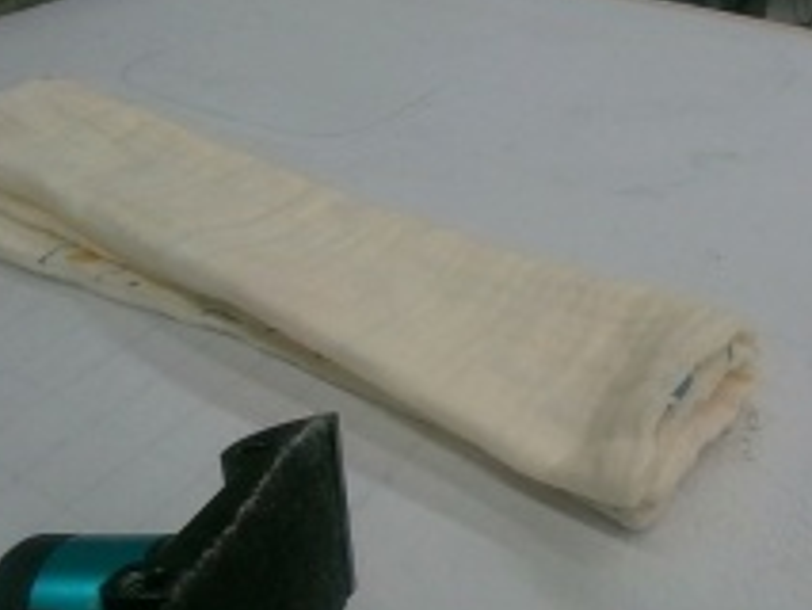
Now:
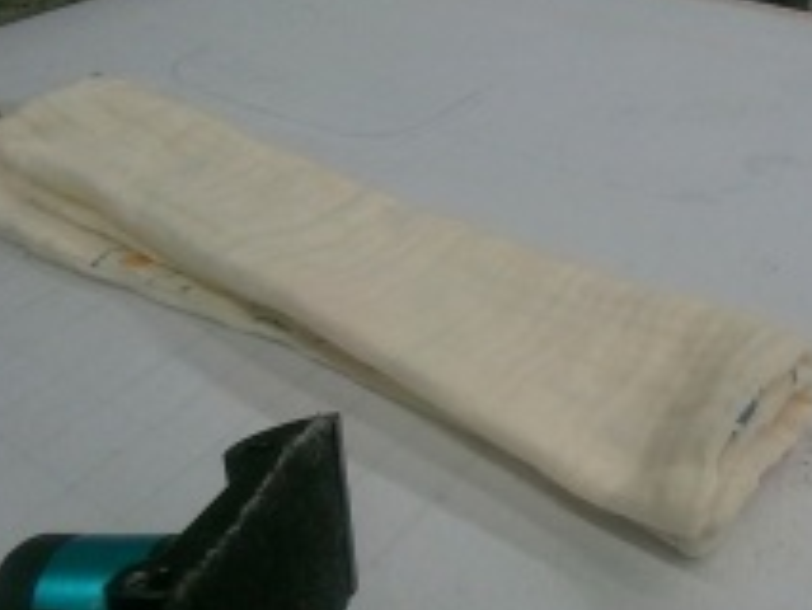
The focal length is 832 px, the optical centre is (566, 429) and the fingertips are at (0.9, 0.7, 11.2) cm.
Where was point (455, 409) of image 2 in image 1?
[401, 393]
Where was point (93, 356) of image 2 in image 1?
[40, 350]
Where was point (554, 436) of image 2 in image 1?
[498, 416]
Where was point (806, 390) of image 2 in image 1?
[742, 368]
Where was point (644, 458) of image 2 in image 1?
[585, 435]
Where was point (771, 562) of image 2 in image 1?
[711, 533]
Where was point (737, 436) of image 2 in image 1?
[673, 410]
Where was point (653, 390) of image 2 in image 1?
[595, 371]
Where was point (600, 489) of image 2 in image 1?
[542, 466]
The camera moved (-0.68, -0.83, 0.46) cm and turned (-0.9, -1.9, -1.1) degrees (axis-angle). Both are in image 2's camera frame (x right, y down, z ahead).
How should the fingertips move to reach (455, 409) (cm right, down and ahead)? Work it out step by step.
Match in image 1: (401, 393)
Lens distortion: small
Corrected for the turn = (401, 393) rotated by (0.9, 1.9, 1.1) degrees = (430, 377)
Disparity in y = 377 - 409 = -32 px
Pixels from centre = 377 - 429 = -52 px
Depth = (focal length · move down - pixels from centre · move ahead) / disparity = (832 · (-0.83) - (-52) · 0.46) / (-32) = (-690.56 - (-23.92)) / (-32) = -666.64 / (-32) = 20.8 cm
Right of the camera = (x - centre x) · depth / focal length = (455 - 566) · 20.8 / 832 = -2.8 cm
Down from the camera = (y - centre y) · depth / focal length = (409 - 429) · 20.8 / 832 = -0.5 cm
Offset = (right, down, depth) - fingertips = (-2.8, -0.5, 20.8) - (0.9, 0.7, 11.2) = (-3.7, -1.2, 9.6) cm
Between the fingers? no
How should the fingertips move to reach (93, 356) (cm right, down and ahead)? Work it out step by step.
Match in image 1: (40, 350)
Lens distortion: small
Corrected for the turn = (40, 350) rotated by (0.9, 1.9, 1.1) degrees = (79, 329)
Disparity in y = 329 - 356 = -27 px
Pixels from centre = 329 - 429 = -100 px
Depth = (focal length · move down - pixels from centre · move ahead) / disparity = (832 · (-0.83) - (-100) · 0.46) / (-27) = (-690.56 - (-46)) / (-27) = -644.56 / (-27) = 23.9 cm
Right of the camera = (x - centre x) · depth / focal length = (93 - 566) · 23.9 / 832 = -13.6 cm
Down from the camera = (y - centre y) · depth / focal length = (356 - 429) · 23.9 / 832 = -2.1 cm
Offset = (right, down, depth) - fingertips = (-13.6, -2.1, 23.9) - (0.9, 0.7, 11.2) = (-14.5, -2.8, 12.7) cm
Between the fingers? no
